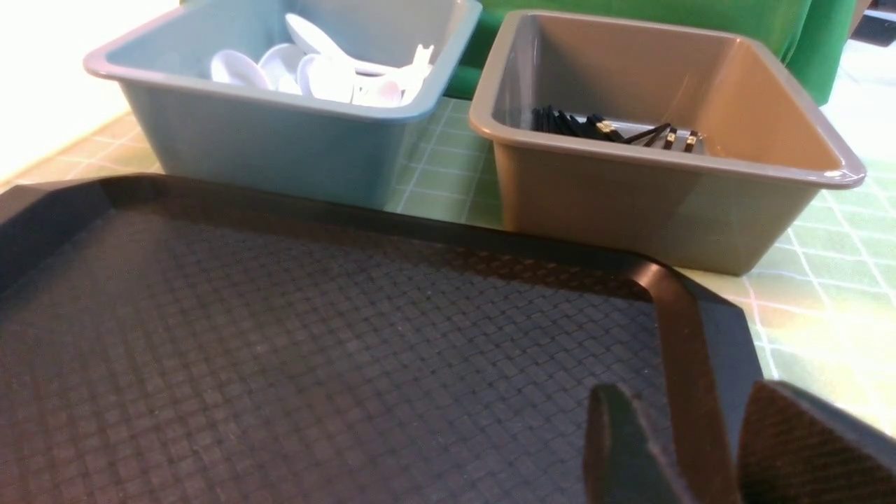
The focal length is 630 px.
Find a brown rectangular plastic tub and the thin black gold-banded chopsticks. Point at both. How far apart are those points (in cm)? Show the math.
Brown rectangular plastic tub: pixel (629, 203), depth ≈ 35.0 cm
Thin black gold-banded chopsticks: pixel (580, 125), depth ≈ 53.5 cm
Difference across the image ≈ 8.4 cm
Depth difference = 53.5 - 35.0 = 18.5 cm
Total distance = √(difference across the image² + depth difference²) = √(8.4² + 18.5²) = 20.3 cm
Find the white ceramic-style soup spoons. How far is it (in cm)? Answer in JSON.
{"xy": [329, 70], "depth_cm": 52.5}
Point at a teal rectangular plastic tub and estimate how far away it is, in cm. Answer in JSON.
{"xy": [280, 139], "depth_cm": 37.8}
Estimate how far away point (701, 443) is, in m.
0.265
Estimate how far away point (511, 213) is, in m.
0.375
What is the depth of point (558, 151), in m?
0.331
